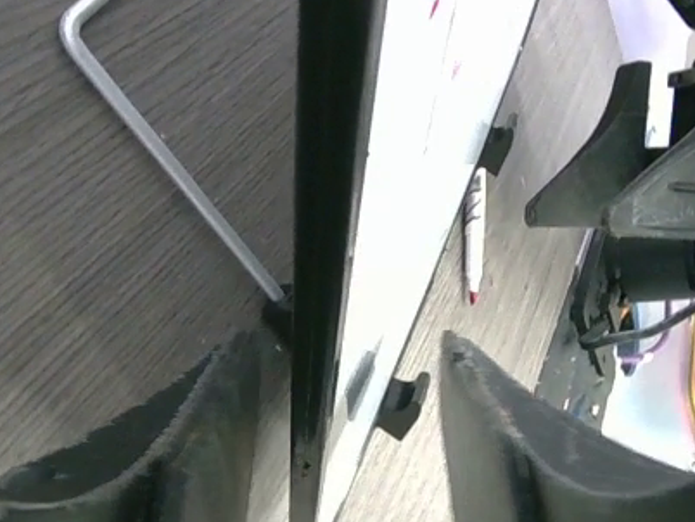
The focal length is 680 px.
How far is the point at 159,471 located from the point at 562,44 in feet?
1.737

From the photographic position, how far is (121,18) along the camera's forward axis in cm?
19.0

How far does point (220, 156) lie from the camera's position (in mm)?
215

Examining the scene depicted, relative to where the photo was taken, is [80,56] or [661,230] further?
[661,230]

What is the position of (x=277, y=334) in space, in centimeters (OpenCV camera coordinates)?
(-2.3, 2.4, 22.7)

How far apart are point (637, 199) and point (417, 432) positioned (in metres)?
0.144

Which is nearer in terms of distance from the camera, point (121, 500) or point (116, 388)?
point (121, 500)

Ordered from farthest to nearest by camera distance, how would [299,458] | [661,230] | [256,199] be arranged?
[661,230] → [256,199] → [299,458]

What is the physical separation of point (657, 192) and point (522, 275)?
0.117m

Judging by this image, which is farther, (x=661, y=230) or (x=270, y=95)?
(x=661, y=230)

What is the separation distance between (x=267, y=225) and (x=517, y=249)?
8.75 inches

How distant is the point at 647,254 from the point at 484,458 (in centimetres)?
45.7

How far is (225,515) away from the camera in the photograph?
112mm

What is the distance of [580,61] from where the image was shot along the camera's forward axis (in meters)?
0.563

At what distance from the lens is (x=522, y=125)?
44.1 centimetres

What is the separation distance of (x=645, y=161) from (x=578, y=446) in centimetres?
35.4

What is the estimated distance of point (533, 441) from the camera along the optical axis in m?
0.084

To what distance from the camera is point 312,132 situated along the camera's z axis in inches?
2.50

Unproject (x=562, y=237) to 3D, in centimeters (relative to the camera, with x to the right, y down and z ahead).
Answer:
(15.2, -1.6, 47.6)

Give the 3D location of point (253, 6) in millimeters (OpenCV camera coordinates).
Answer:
(-33, -88, 236)

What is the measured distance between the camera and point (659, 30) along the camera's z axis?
2.304 feet

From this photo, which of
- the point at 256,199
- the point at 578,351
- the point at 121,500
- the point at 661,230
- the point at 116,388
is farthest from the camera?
the point at 578,351

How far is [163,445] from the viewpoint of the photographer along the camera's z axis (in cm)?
8.5
